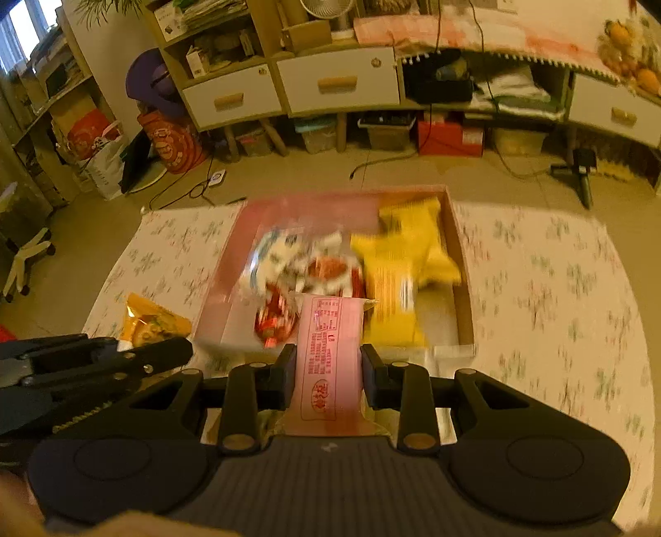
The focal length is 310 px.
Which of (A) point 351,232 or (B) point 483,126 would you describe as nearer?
(A) point 351,232

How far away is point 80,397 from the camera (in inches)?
3.41

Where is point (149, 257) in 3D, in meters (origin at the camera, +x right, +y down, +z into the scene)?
(-0.292, -0.038, 0.442)

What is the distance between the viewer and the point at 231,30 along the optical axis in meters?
0.802

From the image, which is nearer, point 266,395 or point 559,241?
point 266,395

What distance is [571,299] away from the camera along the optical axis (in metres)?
0.257

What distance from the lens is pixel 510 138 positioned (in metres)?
0.837

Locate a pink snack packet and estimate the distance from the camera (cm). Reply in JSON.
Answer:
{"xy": [330, 355], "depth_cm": 13.3}

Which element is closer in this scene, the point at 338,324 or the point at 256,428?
the point at 256,428

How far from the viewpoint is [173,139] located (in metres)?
1.147

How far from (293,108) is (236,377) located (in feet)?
3.432

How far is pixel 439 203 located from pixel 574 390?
0.250 m

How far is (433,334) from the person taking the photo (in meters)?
0.275

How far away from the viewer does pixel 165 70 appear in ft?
2.826

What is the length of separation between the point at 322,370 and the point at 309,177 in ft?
3.225

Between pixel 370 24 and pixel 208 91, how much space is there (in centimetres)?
60.8

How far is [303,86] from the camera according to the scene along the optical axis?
0.847 meters

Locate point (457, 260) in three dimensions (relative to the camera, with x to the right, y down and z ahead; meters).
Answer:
(0.126, -0.020, 0.281)
